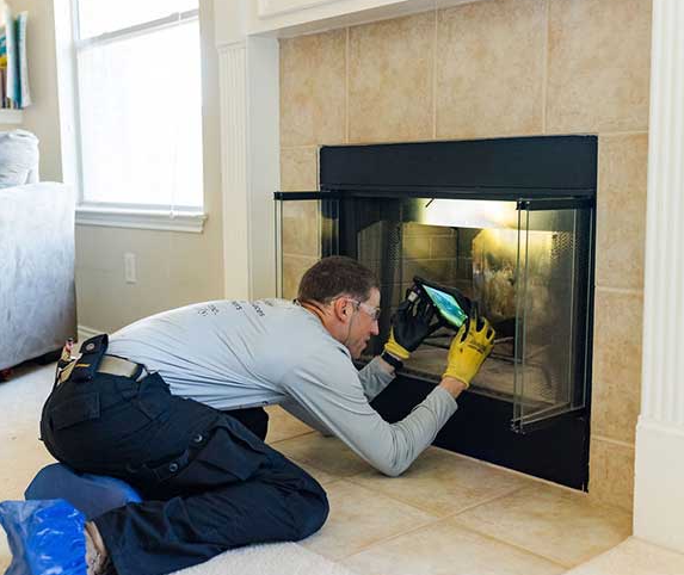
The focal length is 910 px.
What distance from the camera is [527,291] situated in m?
2.07

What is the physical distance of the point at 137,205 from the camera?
386 centimetres

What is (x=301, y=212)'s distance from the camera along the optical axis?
2838 millimetres

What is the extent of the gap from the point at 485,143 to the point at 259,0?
909 millimetres

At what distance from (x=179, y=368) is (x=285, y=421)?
0.96 metres

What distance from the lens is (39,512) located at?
1.61 metres

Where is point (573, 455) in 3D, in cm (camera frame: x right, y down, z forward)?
(57, 41, 222)

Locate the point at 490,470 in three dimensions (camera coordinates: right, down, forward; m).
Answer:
(0.39, 0.48, 2.39)

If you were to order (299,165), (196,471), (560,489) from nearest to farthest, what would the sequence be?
1. (196,471)
2. (560,489)
3. (299,165)

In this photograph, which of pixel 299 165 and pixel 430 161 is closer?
pixel 430 161

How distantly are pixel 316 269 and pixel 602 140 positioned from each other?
2.38 feet

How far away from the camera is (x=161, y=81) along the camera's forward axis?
3633 mm

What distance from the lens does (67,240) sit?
3629 mm

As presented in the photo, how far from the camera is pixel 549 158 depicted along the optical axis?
85.5 inches

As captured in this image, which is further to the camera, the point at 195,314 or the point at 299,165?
the point at 299,165

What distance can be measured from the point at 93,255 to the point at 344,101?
1.83 m

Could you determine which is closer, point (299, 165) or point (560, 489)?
point (560, 489)

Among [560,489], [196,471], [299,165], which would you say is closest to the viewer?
[196,471]

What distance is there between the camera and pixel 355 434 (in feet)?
6.79

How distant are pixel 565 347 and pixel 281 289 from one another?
3.38ft

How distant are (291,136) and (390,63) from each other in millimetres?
499

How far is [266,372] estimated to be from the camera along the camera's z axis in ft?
6.53

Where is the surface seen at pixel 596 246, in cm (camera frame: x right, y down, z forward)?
(59, -10, 210)
